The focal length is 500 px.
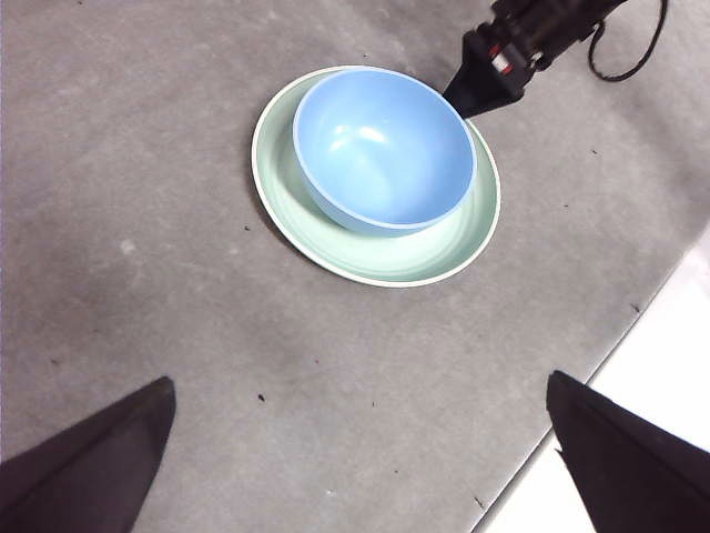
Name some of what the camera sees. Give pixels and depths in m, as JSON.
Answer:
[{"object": "plate", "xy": [377, 250], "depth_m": 0.383}, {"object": "bowl", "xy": [383, 146], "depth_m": 0.418}]

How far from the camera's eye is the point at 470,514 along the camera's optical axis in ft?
1.080

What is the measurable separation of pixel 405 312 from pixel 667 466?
296 millimetres

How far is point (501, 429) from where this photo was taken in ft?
1.174

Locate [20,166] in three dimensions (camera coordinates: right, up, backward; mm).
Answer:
(-234, 69, -346)

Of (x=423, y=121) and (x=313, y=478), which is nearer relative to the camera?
(x=313, y=478)

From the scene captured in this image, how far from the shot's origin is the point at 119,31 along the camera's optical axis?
0.410m

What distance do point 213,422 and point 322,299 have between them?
10.9 cm

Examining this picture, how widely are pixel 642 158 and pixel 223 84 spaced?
0.410m

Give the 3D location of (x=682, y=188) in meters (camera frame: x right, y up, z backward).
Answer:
(0.320, 0.079, -0.508)

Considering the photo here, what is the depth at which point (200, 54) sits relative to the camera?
42.2 cm

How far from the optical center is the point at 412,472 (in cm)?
33.0

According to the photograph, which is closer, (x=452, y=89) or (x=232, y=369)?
(x=232, y=369)

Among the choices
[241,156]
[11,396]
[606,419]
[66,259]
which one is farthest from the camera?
[241,156]

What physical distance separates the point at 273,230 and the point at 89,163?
0.446ft

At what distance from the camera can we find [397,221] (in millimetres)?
387

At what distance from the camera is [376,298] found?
374 millimetres

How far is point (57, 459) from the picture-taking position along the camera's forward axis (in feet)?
0.277
